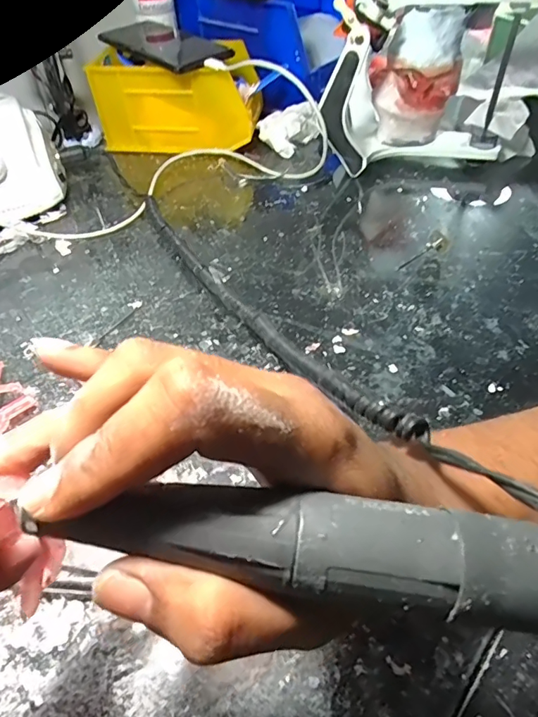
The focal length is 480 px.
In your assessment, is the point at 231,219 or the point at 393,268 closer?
the point at 393,268

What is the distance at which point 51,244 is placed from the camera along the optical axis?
424mm

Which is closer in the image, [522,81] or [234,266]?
[234,266]

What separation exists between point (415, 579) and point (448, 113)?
0.61 meters

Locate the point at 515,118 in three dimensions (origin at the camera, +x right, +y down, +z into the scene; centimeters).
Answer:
(24.8, -24.2, 48.2)

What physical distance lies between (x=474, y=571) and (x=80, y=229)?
43.5 centimetres

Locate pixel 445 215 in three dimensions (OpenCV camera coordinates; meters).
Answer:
(0.164, -0.133, 0.444)

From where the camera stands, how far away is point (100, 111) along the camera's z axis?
20.61 inches

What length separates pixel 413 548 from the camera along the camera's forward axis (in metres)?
0.12

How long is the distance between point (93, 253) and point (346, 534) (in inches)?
14.68

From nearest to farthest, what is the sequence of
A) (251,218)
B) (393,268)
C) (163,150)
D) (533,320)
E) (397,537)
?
(397,537)
(533,320)
(393,268)
(251,218)
(163,150)

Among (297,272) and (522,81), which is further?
(522,81)

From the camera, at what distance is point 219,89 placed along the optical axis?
0.49m

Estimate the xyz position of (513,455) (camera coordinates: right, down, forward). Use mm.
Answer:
(101, 40, 197)

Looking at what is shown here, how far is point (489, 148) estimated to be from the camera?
1.607ft

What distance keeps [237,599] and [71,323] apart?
0.29 m

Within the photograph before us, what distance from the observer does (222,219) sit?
1.488 feet

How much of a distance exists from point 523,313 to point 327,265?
15.2 centimetres

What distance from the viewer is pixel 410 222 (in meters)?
0.44

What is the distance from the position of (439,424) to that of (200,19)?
59.1cm

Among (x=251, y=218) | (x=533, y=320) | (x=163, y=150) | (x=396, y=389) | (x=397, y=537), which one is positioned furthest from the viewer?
(x=163, y=150)

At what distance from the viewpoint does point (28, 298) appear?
38.1 cm

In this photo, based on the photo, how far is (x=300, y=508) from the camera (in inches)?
4.79
